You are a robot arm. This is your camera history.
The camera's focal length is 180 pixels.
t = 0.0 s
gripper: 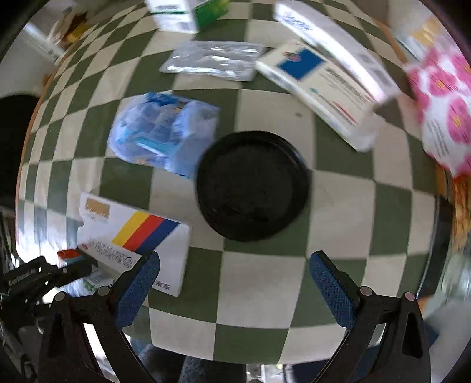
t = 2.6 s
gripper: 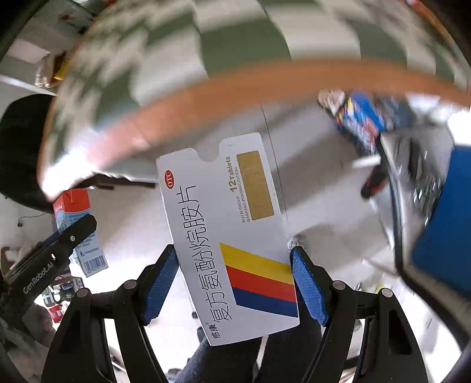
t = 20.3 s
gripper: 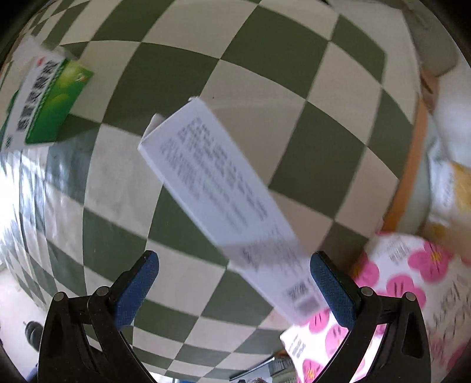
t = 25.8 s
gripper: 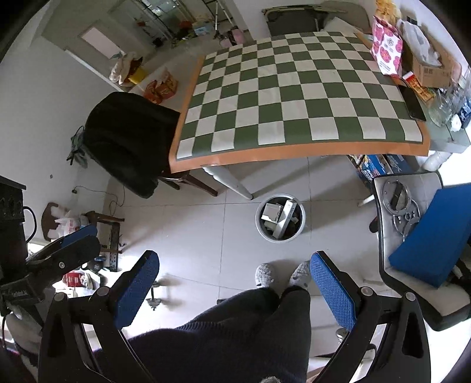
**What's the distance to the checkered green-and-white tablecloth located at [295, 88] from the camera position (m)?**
Roughly 0.478 meters.

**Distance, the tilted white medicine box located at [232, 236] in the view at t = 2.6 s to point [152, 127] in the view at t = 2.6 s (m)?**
Roughly 0.132 meters.

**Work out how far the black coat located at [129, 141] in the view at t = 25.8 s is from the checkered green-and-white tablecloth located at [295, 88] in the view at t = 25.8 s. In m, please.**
Roughly 0.910 meters.

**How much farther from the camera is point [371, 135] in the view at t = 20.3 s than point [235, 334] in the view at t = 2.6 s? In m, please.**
0.024 meters.

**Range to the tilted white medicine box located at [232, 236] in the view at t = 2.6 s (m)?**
Roughly 0.112 meters.

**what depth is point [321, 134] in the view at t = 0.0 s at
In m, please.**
Roughly 0.176 meters.

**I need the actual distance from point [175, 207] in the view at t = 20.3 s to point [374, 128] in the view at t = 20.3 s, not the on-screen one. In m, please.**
Roughly 0.205 meters.

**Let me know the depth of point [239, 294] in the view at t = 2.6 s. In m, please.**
Roughly 0.108 meters.

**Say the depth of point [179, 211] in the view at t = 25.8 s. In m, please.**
Roughly 1.447 meters.

